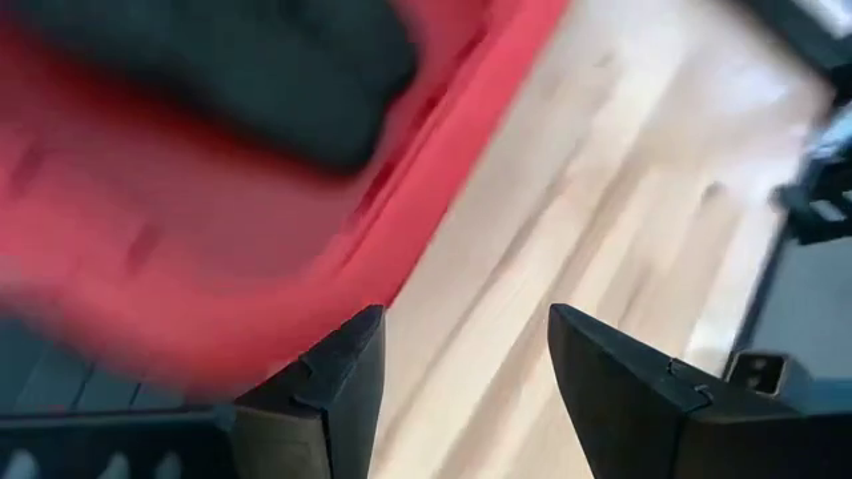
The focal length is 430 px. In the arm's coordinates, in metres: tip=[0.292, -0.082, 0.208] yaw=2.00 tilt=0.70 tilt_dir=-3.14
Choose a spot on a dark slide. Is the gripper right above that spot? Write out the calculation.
Dark slide: at (253, 67)
Spot straight below the gripper: (344, 349)
Gap right in the picture ≈ -0.076 m
Gap up in the picture ≈ 0.175 m
Picture right, in the arm's axes = (cos(yaw), sin(yaw)) = (cos(2.00), sin(2.00)) = (-0.416, 0.909)
Picture up, in the arm's axes = (-sin(yaw), cos(yaw)) = (-0.909, -0.416)
Move = gap right · picture right + gap up · picture up = -0.076 · (-0.416, 0.909) + 0.175 · (-0.909, -0.416) = (-0.127, -0.142) m
Target = tip + move = (0.292, -0.082) + (-0.127, -0.142) = (0.165, -0.224) m
Distance to move = √((-0.127)² + (-0.142)²) = 0.191 m
Lined up (within 0.02 m)? 0.191 ≥ 0.02, so no
